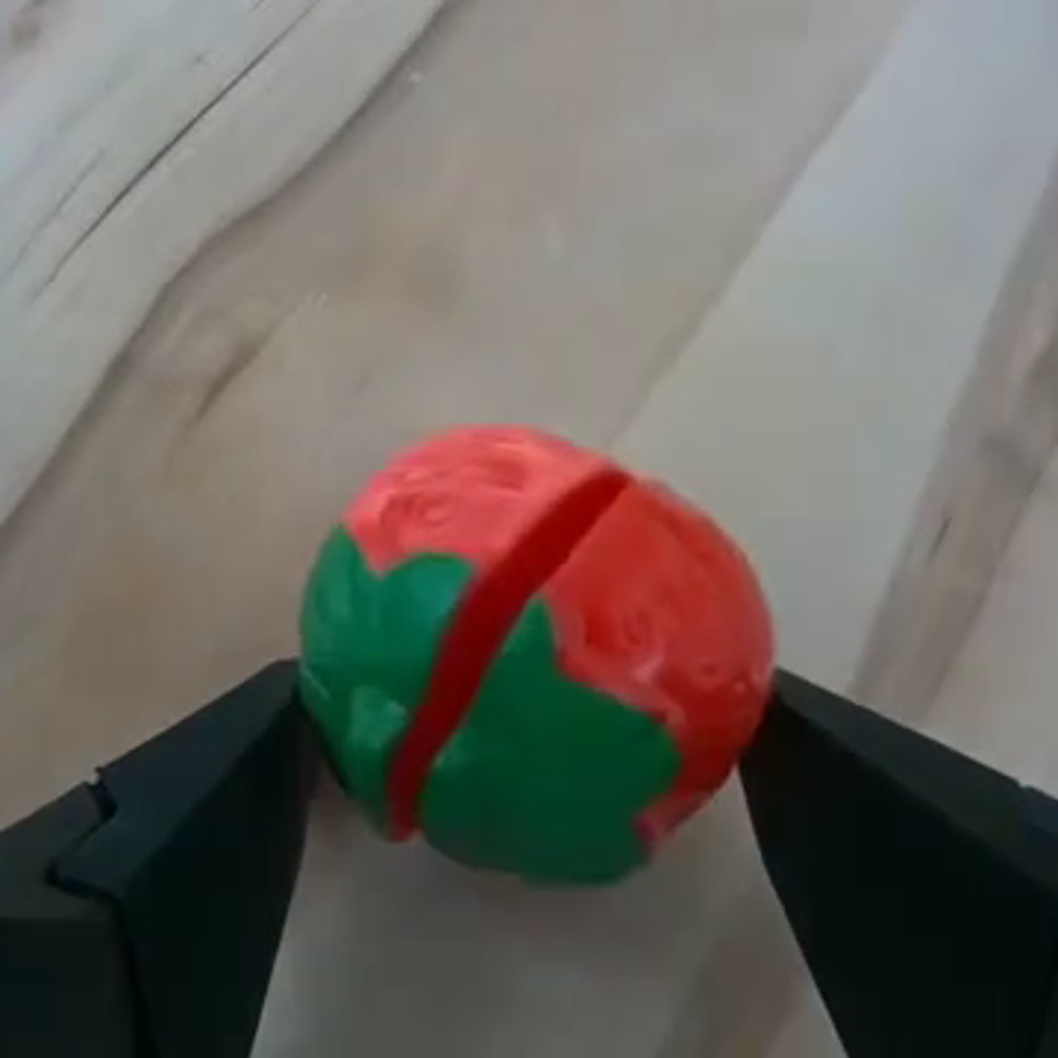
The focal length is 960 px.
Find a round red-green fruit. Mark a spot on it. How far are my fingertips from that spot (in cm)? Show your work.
Where the fingertips would meet: at (528, 704), depth ≈ 11.0 cm
Round red-green fruit: at (539, 653), depth ≈ 8.0 cm
Forward = object depth − fingertip depth = 8.0 − 11.0 = -3.0 cm
Right of the fingertips ≈ -0.2 cm
Down from the fingertips ≈ -0.9 cm
Total distance = √(forward² + right² + down²) = √((-3.0)² + (-0.2)² + (-0.9)²) = 3.1 cm
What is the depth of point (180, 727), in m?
0.09
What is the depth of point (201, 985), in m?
0.07
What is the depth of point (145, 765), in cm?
7.7
